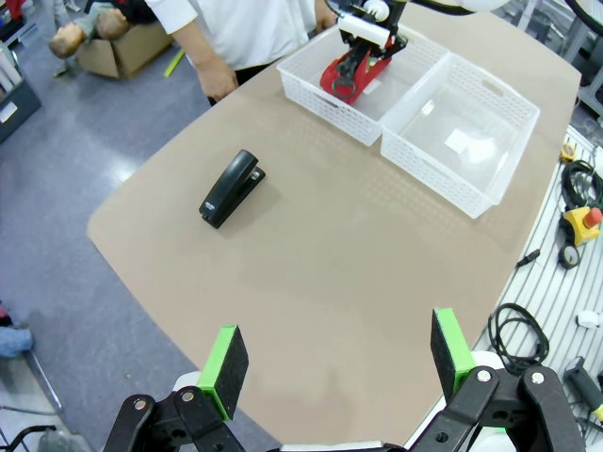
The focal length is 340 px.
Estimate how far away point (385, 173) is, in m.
0.545
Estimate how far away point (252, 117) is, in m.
0.597
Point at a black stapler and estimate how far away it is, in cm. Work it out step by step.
Pixel: (241, 174)
Edge pixels: (203, 217), (256, 159)
Apparent span = √((256 - 203)² + (217 - 159)²) = 79 px
True span ≈ 11.6 cm
Distance = focal length · true span / apparent span = 340 · 11.6 / 79 = 49.9 cm
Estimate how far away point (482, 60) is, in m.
0.687
